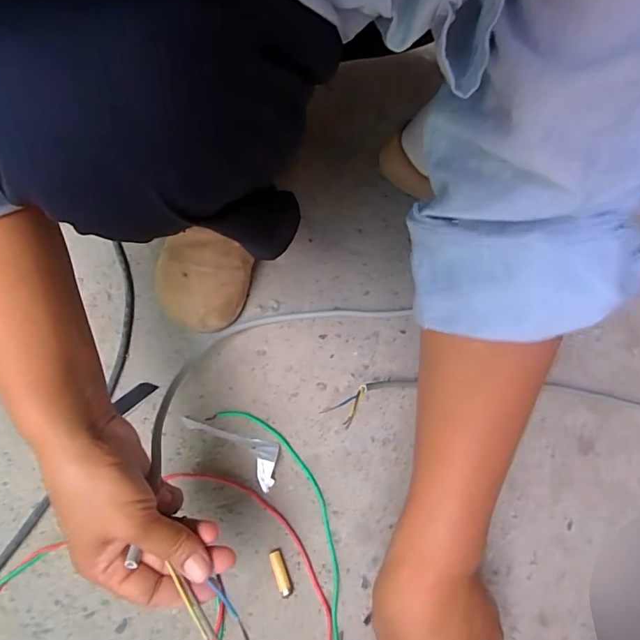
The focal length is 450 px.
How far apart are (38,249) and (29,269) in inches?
0.69

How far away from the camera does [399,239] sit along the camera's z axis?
22.05 inches

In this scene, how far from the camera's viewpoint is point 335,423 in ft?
1.413

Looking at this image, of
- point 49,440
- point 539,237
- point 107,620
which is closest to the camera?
point 539,237

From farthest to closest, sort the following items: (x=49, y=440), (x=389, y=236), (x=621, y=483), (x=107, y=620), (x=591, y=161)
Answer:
(x=389, y=236) → (x=621, y=483) → (x=107, y=620) → (x=49, y=440) → (x=591, y=161)

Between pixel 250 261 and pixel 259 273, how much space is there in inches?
1.13

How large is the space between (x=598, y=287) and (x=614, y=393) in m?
0.312

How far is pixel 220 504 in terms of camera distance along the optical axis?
1.282 ft

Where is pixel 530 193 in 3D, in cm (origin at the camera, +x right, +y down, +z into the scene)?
(9.8, -5.9, 21.3)

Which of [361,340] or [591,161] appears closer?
[591,161]

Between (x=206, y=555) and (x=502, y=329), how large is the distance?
221 millimetres

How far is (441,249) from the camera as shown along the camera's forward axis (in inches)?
9.97

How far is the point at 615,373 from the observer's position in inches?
18.62

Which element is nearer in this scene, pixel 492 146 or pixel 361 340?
pixel 492 146

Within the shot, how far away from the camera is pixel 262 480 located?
396 millimetres

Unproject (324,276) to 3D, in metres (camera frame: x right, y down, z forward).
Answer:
(0.005, -0.051, 0.522)

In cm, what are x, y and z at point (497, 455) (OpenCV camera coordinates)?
(9.7, 7.4, 24.9)

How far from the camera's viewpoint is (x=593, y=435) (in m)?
0.437

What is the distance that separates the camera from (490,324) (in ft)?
0.770

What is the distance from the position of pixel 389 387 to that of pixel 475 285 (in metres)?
0.232

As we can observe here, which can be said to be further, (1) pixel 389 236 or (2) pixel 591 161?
(1) pixel 389 236

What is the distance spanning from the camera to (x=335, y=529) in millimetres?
381

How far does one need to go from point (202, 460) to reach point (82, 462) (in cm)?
16.2
